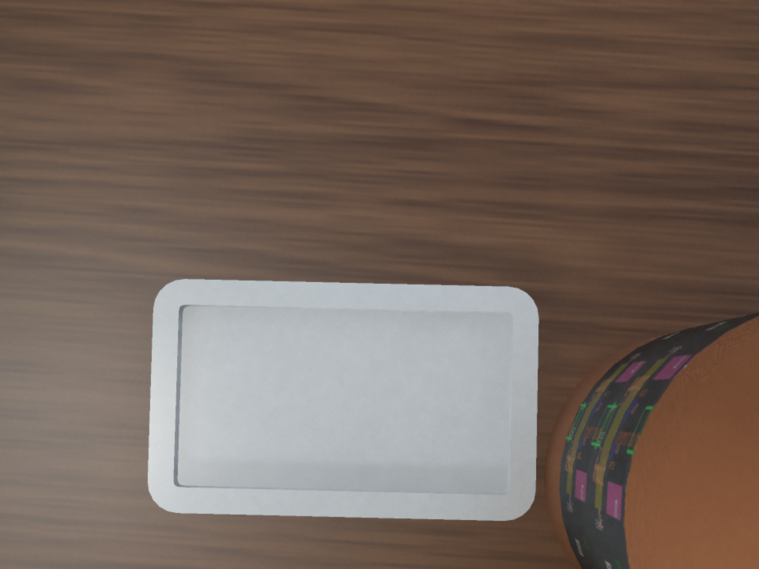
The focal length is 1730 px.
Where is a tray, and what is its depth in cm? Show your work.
Position in the image: (343, 400)
Edges: (150, 395), (536, 404)
Size in pixels = sqrt((536 - 150)^2 + (404 - 395)^2) = 386 px
True size: about 9.8 cm
Depth = focal length * true size / size in pixels = 1730 * 9.8 / 386 = 43.9 cm
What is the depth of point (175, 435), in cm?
43.9
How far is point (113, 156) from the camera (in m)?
0.453
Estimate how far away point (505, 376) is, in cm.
44.6
